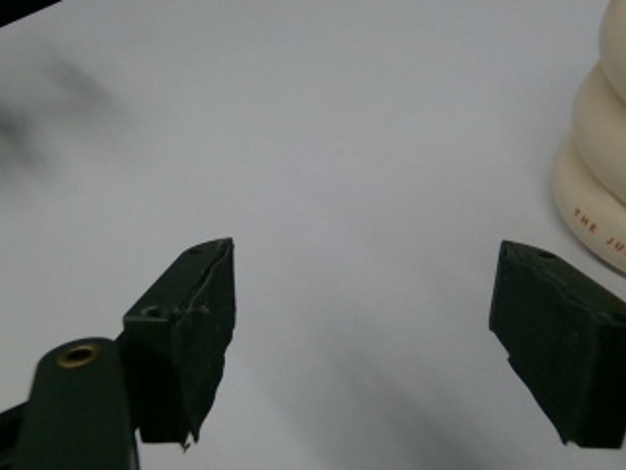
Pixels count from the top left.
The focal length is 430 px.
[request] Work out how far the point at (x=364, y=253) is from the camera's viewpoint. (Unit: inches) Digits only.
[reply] 7.8
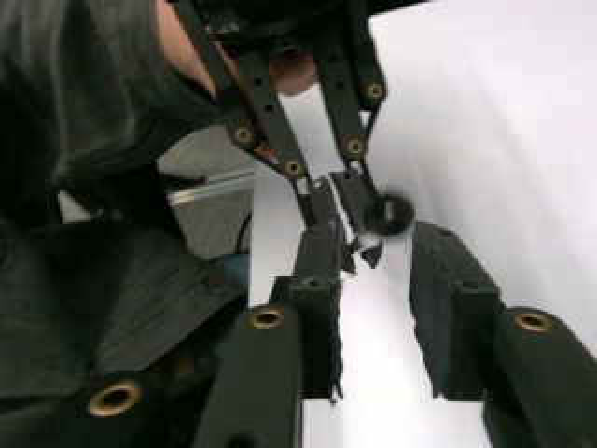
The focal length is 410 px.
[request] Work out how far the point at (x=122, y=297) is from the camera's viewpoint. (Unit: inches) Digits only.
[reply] 14.5
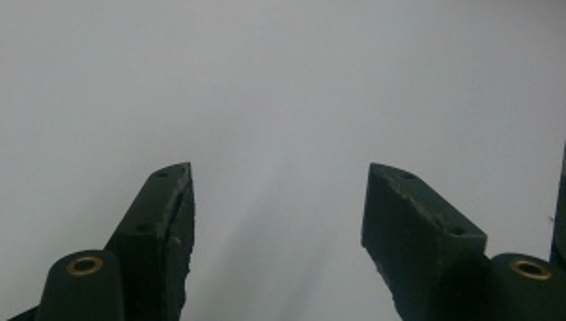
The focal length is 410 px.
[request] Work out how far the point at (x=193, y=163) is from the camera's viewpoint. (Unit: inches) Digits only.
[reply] 8.2
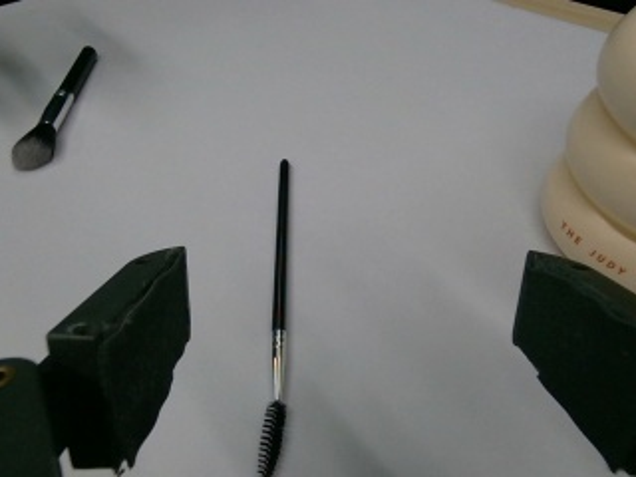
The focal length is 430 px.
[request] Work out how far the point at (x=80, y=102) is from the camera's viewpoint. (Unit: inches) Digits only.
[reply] 12.9
